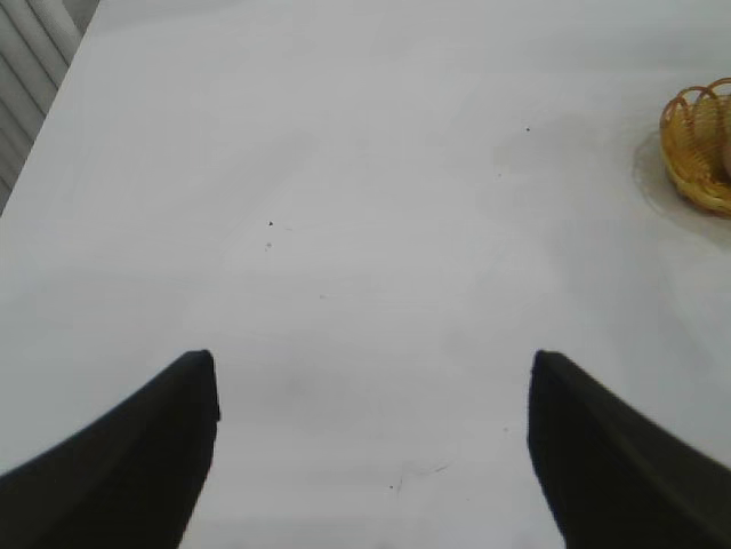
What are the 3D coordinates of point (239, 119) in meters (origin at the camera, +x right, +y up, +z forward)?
(-0.109, 0.114, 0.481)

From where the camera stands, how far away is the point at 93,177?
44.7 cm

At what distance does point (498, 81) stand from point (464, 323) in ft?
0.784

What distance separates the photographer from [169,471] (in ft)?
0.324

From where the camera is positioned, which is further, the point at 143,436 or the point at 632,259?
the point at 632,259

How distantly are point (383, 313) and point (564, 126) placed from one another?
226 millimetres

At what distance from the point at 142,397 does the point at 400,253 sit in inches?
12.29

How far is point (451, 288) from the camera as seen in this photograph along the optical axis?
0.387 metres

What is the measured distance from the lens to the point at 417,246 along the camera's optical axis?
1.335 ft

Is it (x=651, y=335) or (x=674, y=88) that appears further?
(x=674, y=88)

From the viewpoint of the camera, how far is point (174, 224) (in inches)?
16.54

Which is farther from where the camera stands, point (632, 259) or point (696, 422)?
point (632, 259)

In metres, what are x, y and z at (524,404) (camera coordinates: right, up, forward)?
(0.088, -0.084, 0.342)

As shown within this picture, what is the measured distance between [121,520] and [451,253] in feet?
1.105

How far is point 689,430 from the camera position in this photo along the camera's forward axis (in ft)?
1.087

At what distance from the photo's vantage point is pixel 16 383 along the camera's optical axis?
1.155 ft

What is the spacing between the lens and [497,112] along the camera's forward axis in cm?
48.3

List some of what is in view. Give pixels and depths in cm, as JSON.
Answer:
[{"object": "basket", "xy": [698, 144], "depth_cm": 41.9}]
